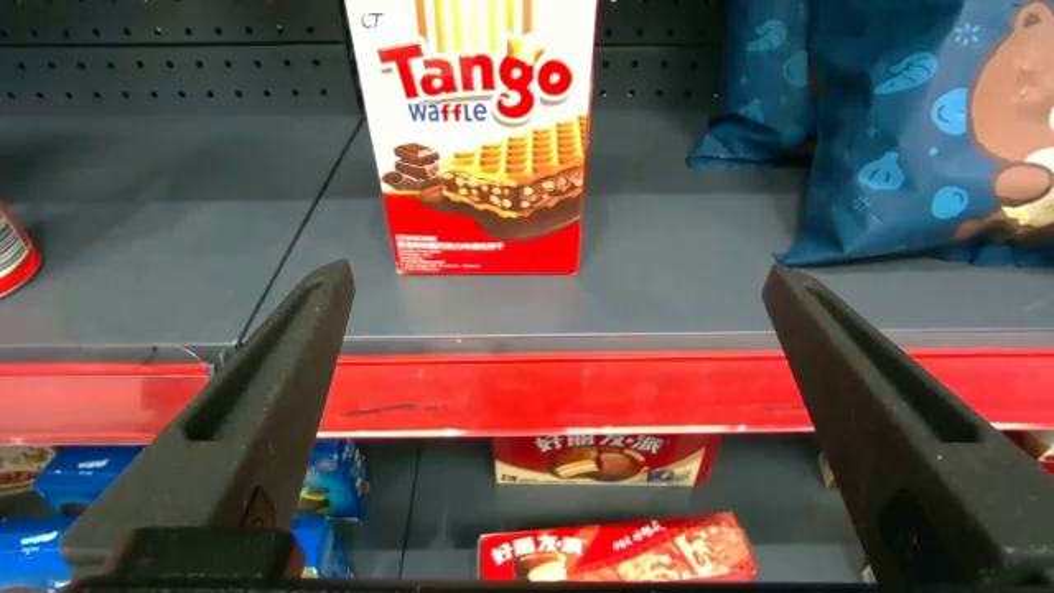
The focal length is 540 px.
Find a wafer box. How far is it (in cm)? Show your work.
Pixel: (476, 132)
Edge pixels: (371, 137), (588, 137)
Apparent size = 588 - 371 = 217 px
True size: about 10.6 cm
Distance from the camera = focal length * true size / apparent size = 540 * 10.6 / 217 = 26.4 cm
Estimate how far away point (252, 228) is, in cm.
34.0
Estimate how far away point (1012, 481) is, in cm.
7.0
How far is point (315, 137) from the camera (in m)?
0.450
